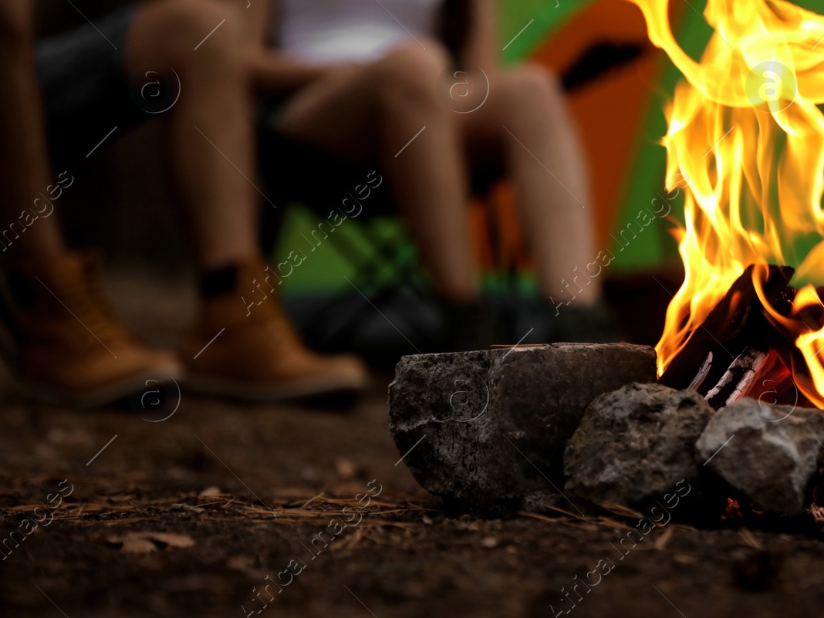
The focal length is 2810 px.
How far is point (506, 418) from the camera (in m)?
3.035
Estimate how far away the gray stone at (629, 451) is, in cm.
300.0
